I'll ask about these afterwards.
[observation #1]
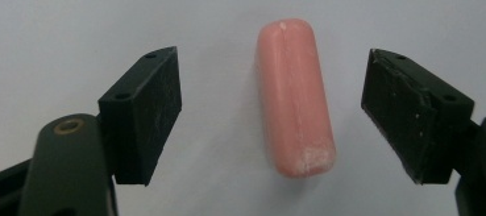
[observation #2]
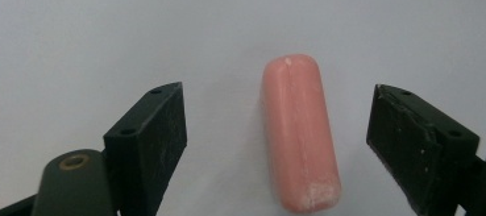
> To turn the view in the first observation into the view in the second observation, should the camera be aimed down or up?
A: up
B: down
A: up
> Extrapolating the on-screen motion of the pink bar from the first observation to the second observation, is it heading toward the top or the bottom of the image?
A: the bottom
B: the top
A: the bottom
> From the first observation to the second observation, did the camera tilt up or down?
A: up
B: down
A: up
